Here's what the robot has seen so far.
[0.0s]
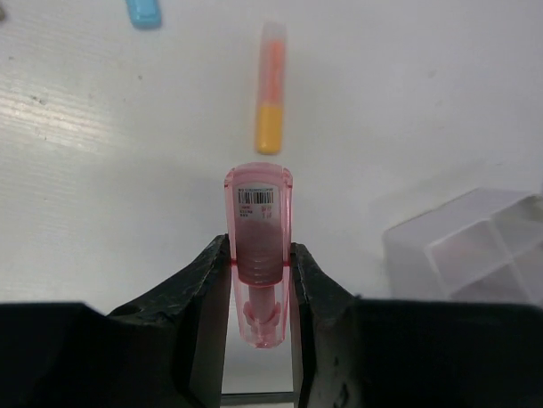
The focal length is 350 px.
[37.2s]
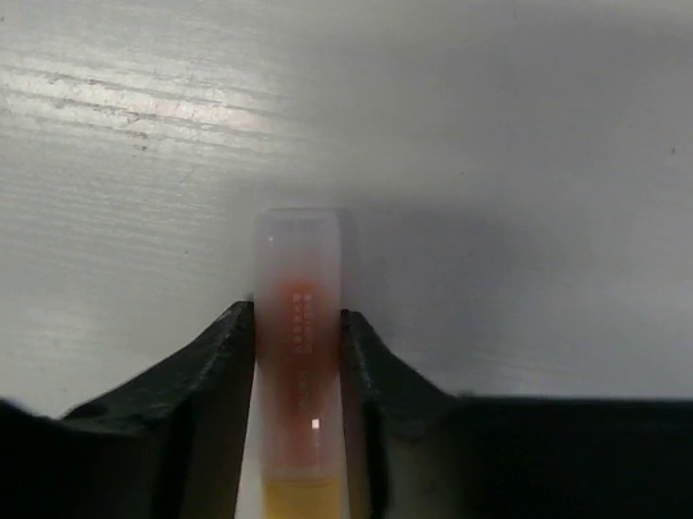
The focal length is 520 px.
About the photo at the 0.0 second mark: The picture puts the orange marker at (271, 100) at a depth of 32.4 centimeters.
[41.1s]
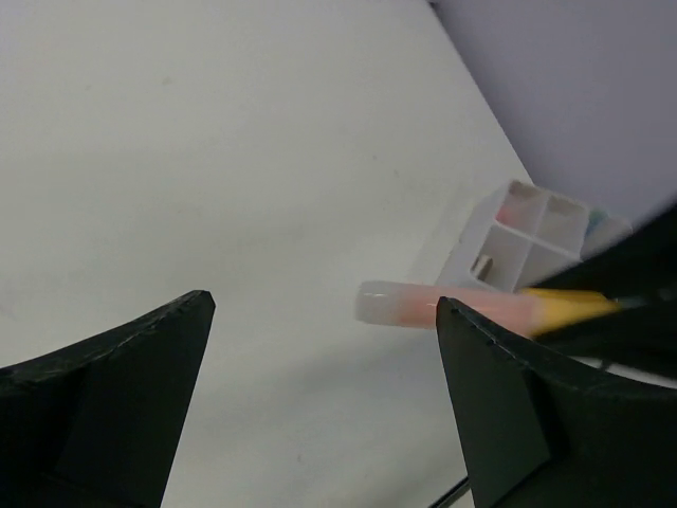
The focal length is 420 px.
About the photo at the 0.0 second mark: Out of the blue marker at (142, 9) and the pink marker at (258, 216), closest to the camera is the pink marker.
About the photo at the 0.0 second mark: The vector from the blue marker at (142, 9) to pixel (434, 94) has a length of 33.6 centimeters.
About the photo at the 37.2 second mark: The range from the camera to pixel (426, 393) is 8.6 centimeters.
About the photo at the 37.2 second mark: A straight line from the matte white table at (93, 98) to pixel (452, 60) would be 9.3 centimeters long.
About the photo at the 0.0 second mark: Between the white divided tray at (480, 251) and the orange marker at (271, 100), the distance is 29.1 centimeters.
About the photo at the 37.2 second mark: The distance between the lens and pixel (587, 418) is 3.4 centimeters.
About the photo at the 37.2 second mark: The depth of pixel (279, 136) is 13.6 centimeters.
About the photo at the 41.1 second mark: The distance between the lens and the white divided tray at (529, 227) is 53.2 centimeters.
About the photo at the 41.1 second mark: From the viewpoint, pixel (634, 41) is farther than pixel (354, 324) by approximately 10.1 centimeters.
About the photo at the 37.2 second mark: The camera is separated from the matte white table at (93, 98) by 13.1 centimeters.
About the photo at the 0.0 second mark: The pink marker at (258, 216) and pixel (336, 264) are 27.7 centimeters apart.
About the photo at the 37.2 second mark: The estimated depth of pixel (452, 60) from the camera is 13.3 centimeters.
